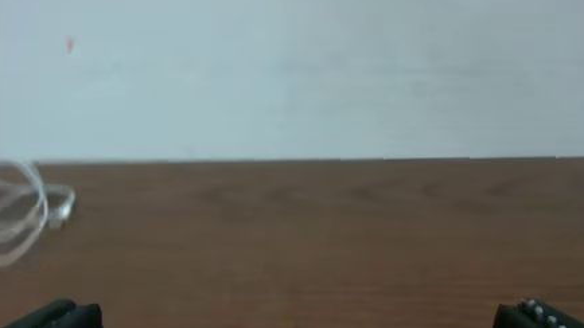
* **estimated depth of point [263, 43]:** 58 cm.
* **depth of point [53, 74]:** 57 cm.
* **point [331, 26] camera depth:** 58 cm.
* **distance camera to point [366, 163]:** 66 cm.
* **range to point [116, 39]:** 56 cm.
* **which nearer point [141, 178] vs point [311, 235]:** Point [311, 235].
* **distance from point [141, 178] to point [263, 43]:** 24 cm.
